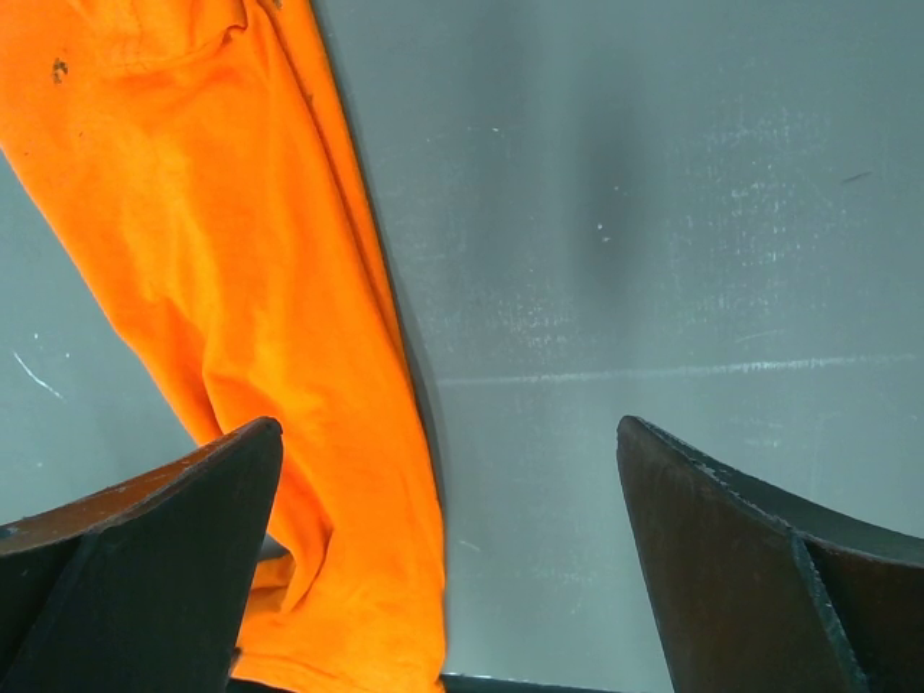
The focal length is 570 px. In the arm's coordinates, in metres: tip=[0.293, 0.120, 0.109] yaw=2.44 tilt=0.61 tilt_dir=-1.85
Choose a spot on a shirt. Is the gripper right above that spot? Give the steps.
Shirt: pixel (231, 289)
Spot straight below the gripper: (515, 329)
Offset right in the image ≈ -0.127 m
Offset up in the image ≈ 0.012 m
Image right, in the arm's axes = (cos(yaw), sin(yaw)) = (cos(2.44), sin(2.44)) = (-0.764, 0.645)
Image up, in the arm's axes = (-sin(yaw), cos(yaw)) = (-0.645, -0.764)
Move = offset right × image right + offset up × image up = -0.127 × (-0.764, 0.645) + 0.012 × (-0.645, -0.764) = (0.089, -0.091) m
Target = tip + move = (0.293, 0.120) + (0.089, -0.091) = (0.382, 0.029) m
Length of the move = √(0.089² + (-0.091)²) = 0.127 m
Lined up (within 0.02 m)? 0.127 ≥ 0.02, so no
